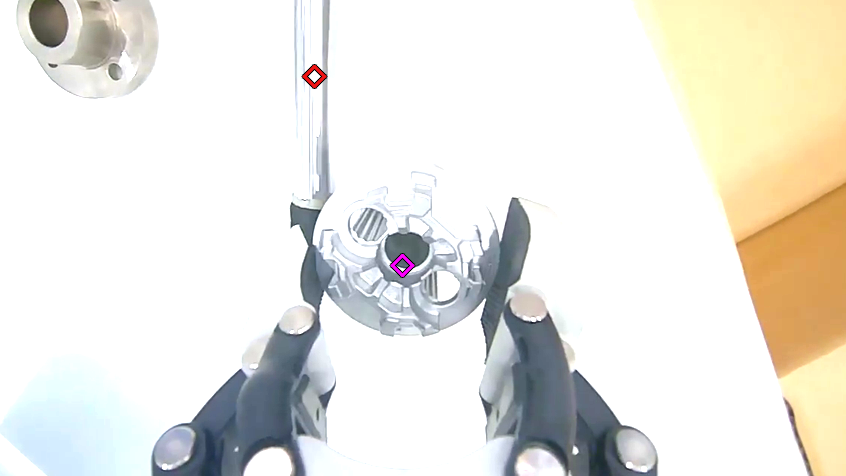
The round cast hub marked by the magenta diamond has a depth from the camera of 11.0 centimetres.
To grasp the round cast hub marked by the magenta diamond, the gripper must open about 5.6 centimetres.
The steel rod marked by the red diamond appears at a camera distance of 14.4 centimetres.
